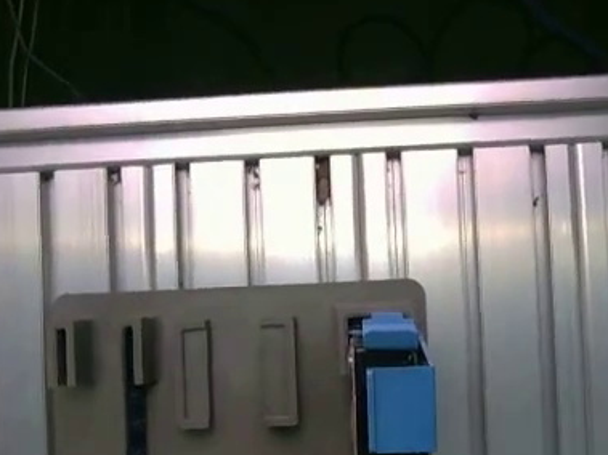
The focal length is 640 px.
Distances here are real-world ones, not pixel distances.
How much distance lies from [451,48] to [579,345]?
0.978 meters

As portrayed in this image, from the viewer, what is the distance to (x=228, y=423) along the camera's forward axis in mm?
339

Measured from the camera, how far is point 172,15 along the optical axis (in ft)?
4.212

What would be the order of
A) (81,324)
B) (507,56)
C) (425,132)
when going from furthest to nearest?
(507,56) > (425,132) > (81,324)

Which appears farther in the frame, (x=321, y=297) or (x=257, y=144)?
(x=257, y=144)

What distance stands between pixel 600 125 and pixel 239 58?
0.988 metres

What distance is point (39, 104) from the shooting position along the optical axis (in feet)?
4.237

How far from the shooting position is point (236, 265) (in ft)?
1.183

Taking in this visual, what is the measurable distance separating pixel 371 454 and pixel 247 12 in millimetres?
1189

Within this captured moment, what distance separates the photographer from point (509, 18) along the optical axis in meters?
1.222

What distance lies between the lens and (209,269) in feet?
1.186

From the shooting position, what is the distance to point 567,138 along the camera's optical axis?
0.357m

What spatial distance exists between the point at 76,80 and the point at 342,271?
1089mm

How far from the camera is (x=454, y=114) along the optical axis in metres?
0.371

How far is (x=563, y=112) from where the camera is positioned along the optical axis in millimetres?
364

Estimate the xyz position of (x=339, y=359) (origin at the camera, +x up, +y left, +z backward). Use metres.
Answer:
(-0.072, -0.019, -0.339)

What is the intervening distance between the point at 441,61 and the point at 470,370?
0.978 m

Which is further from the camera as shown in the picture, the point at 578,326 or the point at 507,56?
the point at 507,56

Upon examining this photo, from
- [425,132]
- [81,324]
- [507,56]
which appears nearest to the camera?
[81,324]

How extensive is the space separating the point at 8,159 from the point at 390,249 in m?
0.227

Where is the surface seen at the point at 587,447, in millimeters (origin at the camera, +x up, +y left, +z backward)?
(-121, -156, -334)

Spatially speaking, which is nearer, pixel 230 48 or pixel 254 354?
pixel 254 354

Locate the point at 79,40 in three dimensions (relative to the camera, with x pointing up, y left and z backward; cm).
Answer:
(36.3, 43.9, -129.7)
